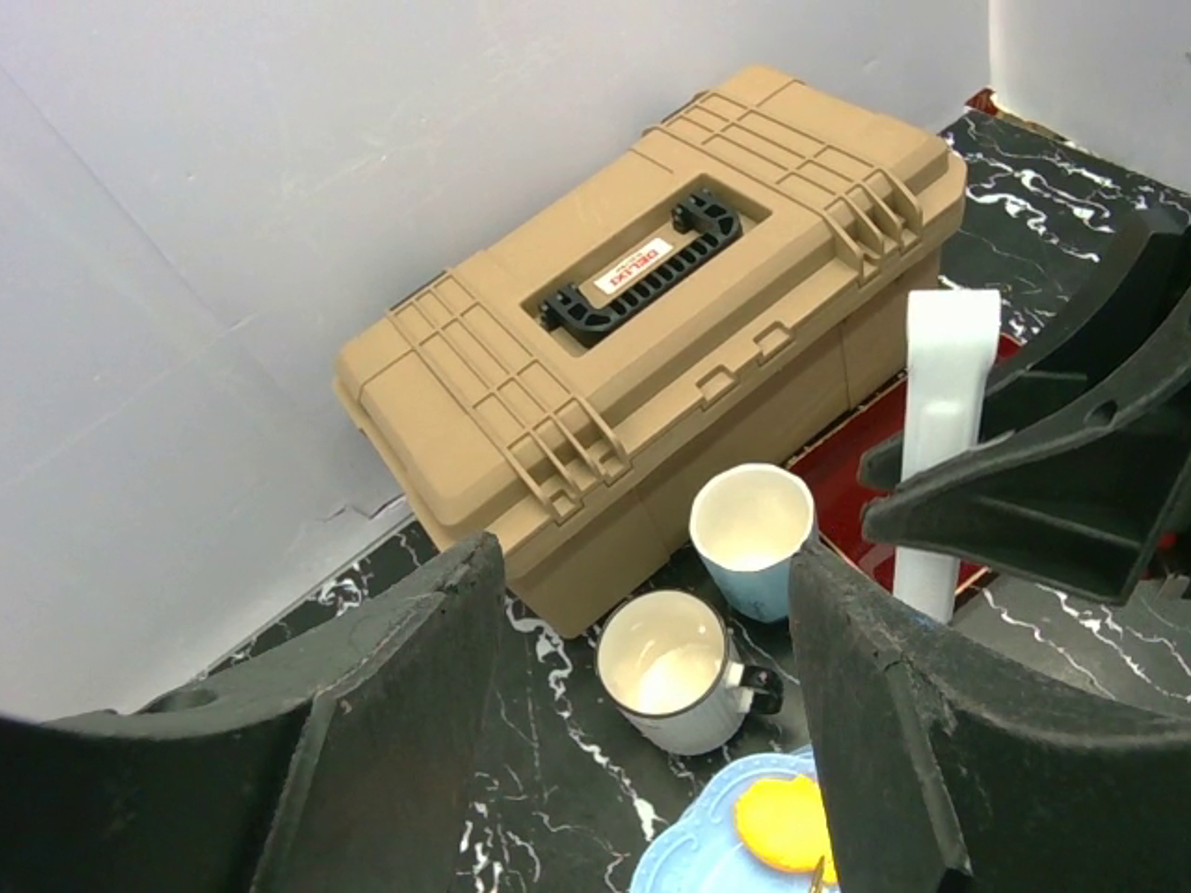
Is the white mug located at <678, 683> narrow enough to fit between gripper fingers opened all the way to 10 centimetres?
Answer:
yes
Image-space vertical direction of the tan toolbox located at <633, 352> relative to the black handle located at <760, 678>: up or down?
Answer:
up
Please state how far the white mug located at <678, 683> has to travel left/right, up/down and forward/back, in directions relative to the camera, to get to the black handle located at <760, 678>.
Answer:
right 5.0 centimetres, up 0.6 centimetres and back 0.8 centimetres
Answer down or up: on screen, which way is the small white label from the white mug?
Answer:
up
